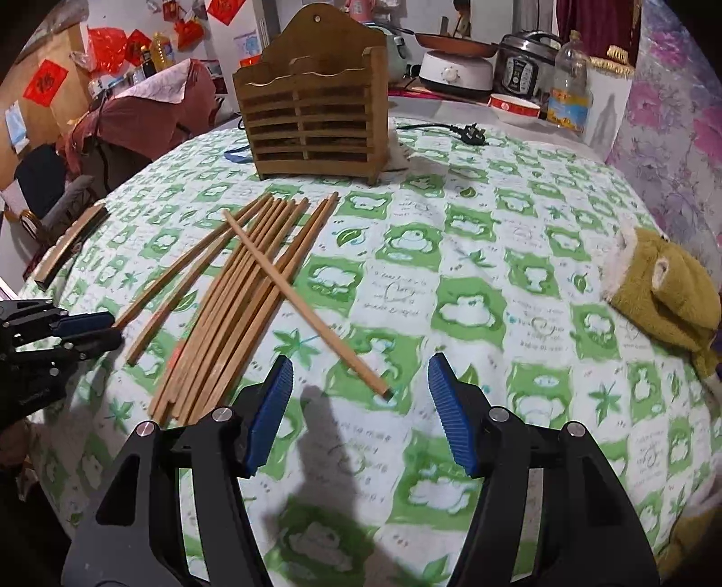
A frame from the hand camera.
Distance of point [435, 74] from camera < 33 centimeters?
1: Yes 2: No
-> 2: No
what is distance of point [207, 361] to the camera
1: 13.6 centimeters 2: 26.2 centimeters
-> 1: 13.6 centimeters
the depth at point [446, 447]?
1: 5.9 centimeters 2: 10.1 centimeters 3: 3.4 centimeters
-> 2: 10.1 centimeters
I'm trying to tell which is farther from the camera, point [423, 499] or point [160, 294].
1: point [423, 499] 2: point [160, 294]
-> 2: point [160, 294]
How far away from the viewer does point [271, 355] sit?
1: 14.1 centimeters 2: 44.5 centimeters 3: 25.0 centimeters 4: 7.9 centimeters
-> 1: 14.1 centimeters
